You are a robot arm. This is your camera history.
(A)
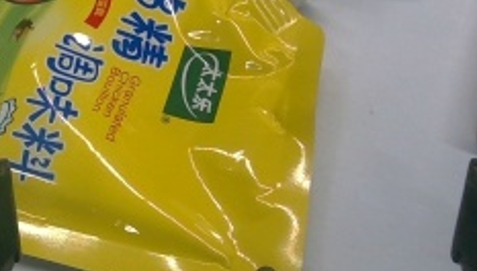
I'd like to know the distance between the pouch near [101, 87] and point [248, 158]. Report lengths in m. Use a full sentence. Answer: The distance separating the pouch near [101, 87] and point [248, 158] is roughly 0.059 m.
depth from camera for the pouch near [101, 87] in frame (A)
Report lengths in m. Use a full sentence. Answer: The pouch near [101, 87] in frame (A) lies at roughly 0.156 m from the camera.
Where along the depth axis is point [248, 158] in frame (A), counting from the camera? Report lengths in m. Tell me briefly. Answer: The depth of point [248, 158] in frame (A) is 0.148 m.
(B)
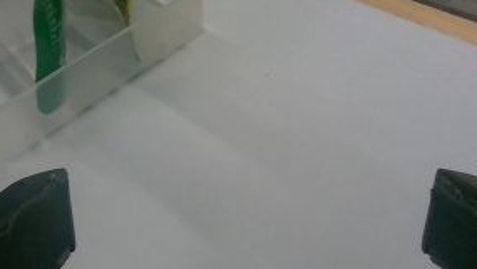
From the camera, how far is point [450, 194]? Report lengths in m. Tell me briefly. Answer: The depth of point [450, 194] is 0.080 m.
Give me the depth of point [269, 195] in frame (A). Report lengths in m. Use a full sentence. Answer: Seen from the camera, point [269, 195] in frame (A) lies at a depth of 0.142 m.
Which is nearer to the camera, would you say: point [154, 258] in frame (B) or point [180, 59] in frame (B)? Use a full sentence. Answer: Comparing point [154, 258] in frame (B) and point [180, 59] in frame (B), the smaller distance from the camera belongs to point [154, 258] in frame (B).
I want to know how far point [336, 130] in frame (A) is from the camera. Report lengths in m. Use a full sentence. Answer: Point [336, 130] in frame (A) appears at a camera distance of 0.167 m.
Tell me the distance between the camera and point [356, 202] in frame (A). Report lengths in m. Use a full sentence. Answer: In camera coordinates, point [356, 202] in frame (A) has a depth of 0.151 m.
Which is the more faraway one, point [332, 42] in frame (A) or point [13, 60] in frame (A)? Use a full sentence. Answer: Checking point [332, 42] in frame (A) against point [13, 60] in frame (A), the farther from the camera turns out to be point [332, 42] in frame (A).
